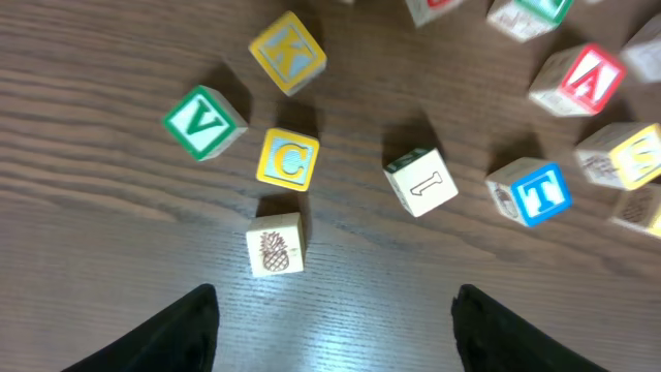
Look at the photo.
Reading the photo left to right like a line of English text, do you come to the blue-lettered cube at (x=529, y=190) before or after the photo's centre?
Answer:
After.
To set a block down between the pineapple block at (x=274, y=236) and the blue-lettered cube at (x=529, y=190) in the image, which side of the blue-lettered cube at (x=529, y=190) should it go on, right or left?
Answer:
Left.
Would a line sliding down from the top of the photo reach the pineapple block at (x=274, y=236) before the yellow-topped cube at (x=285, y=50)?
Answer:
No.
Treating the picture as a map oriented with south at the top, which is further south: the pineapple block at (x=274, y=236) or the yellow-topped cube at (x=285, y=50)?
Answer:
The yellow-topped cube.
